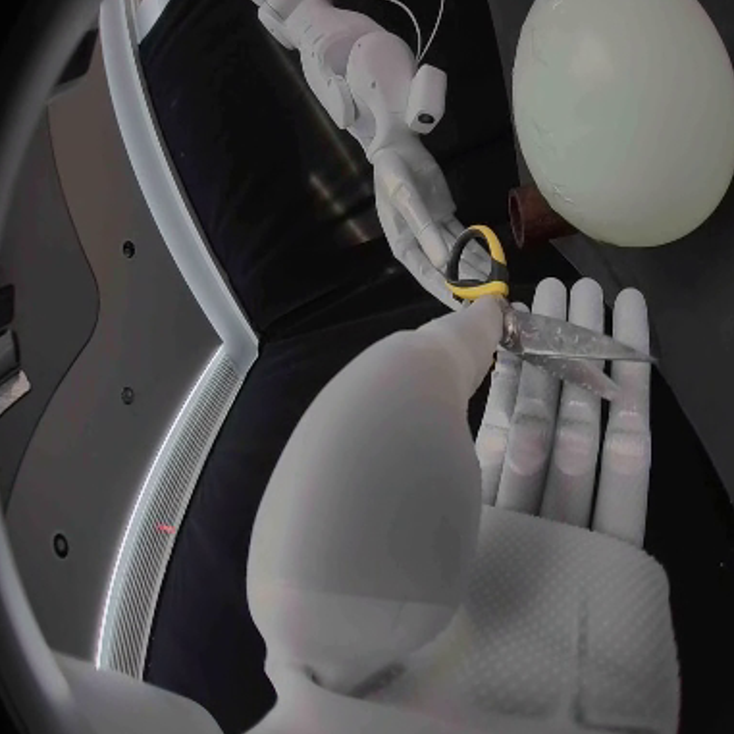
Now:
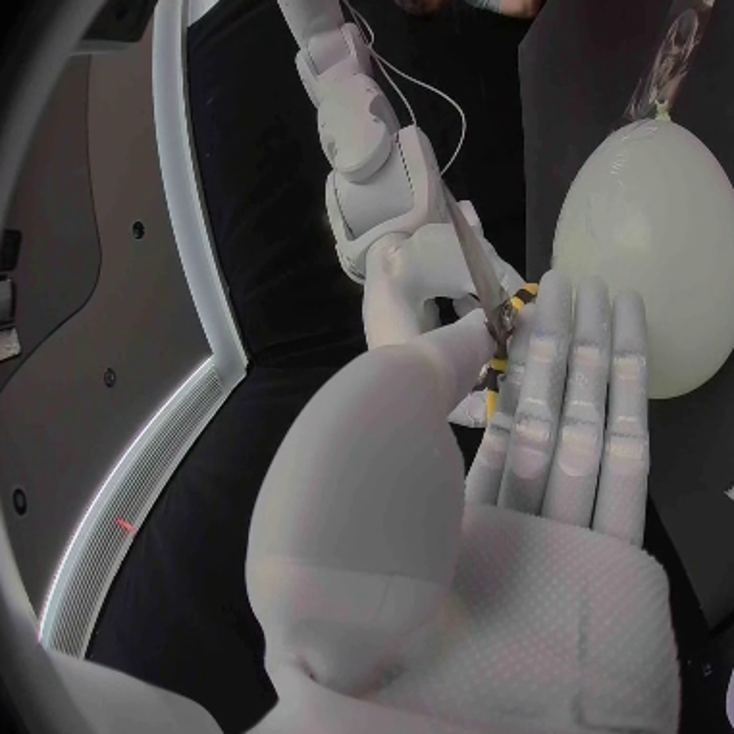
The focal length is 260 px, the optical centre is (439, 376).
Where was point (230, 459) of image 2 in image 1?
[255, 436]
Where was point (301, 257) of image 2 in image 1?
[293, 223]
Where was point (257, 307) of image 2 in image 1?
[258, 285]
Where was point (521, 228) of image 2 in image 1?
[511, 140]
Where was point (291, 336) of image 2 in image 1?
[297, 303]
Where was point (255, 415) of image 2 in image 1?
[273, 388]
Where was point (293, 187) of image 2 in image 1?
[273, 157]
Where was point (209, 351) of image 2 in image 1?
[219, 341]
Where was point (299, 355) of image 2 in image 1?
[307, 320]
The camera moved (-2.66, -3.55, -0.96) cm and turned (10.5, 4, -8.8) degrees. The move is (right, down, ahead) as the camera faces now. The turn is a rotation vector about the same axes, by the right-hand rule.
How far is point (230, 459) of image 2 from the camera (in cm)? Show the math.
Same point in image 1: (255, 436)
Lens distortion: too large to triangulate
Estimated depth ≈ 89.7 cm
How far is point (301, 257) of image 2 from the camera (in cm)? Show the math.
Same point in image 1: (293, 223)
Lens distortion: too large to triangulate
Estimated depth ≈ 120.2 cm
